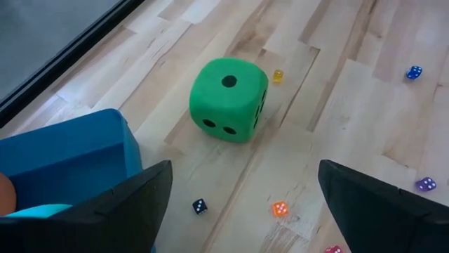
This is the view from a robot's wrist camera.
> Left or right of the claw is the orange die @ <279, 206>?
right
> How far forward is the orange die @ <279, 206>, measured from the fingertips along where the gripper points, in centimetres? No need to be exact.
12
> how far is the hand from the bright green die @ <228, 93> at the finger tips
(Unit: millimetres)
154
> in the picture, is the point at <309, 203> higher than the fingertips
no
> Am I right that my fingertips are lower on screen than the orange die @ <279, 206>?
no
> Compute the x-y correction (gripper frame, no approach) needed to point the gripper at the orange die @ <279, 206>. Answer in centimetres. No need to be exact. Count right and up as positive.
5, -12
